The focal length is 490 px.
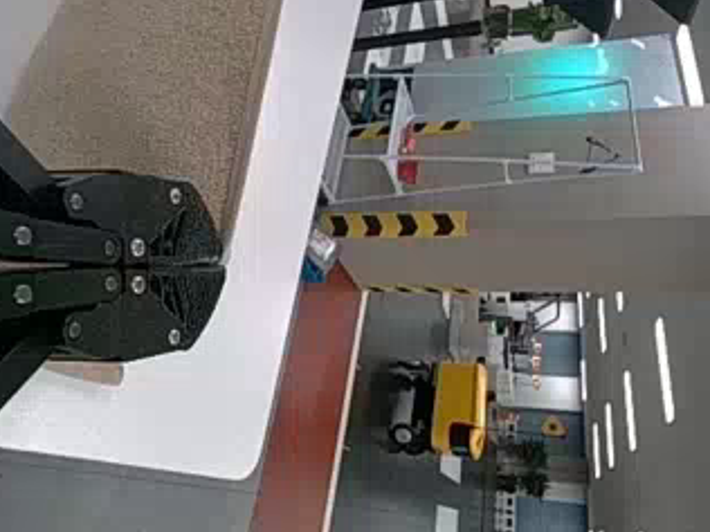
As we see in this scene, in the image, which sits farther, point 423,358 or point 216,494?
point 423,358

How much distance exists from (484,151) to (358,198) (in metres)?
0.713

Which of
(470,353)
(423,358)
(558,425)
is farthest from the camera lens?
(470,353)

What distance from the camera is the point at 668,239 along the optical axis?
2189 mm

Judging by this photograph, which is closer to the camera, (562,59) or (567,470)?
(562,59)

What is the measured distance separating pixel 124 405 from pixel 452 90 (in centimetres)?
261.2

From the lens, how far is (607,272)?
2.539 m

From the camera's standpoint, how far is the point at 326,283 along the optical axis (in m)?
2.840

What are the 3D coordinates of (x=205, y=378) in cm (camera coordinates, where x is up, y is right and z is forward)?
(-11.2, -14.8, 49.8)

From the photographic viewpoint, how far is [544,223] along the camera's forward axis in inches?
88.45

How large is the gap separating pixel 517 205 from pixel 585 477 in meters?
13.334

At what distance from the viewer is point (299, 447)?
251.3cm

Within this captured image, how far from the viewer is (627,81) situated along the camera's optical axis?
2.225 meters

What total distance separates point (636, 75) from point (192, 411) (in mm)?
2886

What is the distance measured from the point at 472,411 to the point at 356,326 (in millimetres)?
1319

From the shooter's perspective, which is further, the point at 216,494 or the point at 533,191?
the point at 533,191

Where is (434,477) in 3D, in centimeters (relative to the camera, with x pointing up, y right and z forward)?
(-255.4, 97.0, 584.1)

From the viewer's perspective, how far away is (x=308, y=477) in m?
2.616

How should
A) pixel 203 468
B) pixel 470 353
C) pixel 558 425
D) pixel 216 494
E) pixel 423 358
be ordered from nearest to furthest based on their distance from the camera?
pixel 203 468, pixel 216 494, pixel 558 425, pixel 423 358, pixel 470 353

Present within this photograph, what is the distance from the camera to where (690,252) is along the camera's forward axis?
88.20 inches

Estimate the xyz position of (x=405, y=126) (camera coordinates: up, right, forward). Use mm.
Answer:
(714, 262, 2481)

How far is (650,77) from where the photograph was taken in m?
2.489

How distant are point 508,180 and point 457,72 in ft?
2.491
